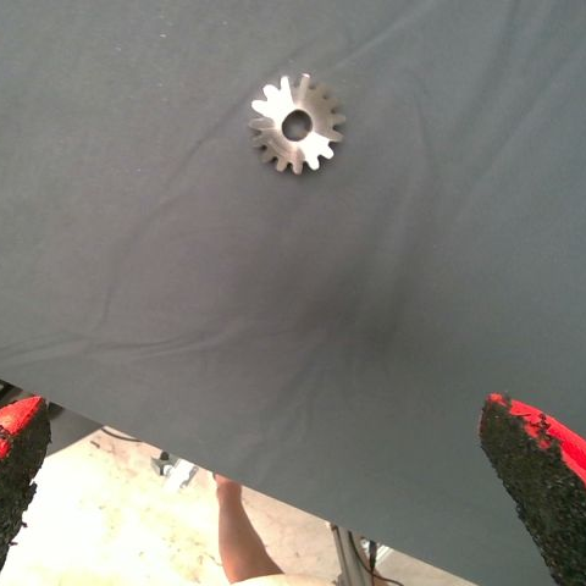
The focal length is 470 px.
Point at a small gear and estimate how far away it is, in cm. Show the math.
Position in the image: (296, 131)
Opposite edges: (256, 146), (338, 102)
Size in pixels = √((338 - 256)² + (146 - 102)²) = 93 px
Physical size ≈ 5.2 cm
Distance = focal length · physical size / size in pixels = 470 · 5.2 / 93 = 26.3 cm
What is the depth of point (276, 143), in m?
0.277
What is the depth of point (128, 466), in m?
1.618
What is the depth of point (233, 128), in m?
0.281
